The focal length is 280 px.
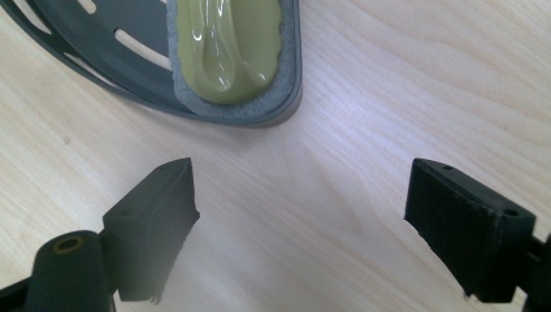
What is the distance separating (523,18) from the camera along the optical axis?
6.91 inches

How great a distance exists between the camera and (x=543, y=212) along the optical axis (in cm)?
17.9

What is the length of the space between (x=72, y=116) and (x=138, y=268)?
7.72 inches

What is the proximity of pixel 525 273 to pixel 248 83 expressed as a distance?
13.3 centimetres

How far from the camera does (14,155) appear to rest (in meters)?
0.217

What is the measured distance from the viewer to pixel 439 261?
0.614 feet

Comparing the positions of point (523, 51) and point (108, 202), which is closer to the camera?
point (523, 51)

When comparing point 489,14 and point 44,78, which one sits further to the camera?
point 44,78

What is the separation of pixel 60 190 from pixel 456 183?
25.4 cm

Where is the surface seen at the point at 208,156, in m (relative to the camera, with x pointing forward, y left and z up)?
(0.200, 0.047, -0.001)

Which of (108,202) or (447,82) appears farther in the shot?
(108,202)

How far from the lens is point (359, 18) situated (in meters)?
0.186

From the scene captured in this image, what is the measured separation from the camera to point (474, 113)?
181 mm

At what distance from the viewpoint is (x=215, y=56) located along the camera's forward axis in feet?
0.480

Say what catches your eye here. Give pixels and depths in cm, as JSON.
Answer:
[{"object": "sponge", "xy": [228, 44], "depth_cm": 14.4}]

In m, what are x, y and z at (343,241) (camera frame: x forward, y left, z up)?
(0.193, -0.047, -0.058)

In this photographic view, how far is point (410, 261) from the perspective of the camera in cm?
18.9

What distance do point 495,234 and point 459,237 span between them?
0.011 metres
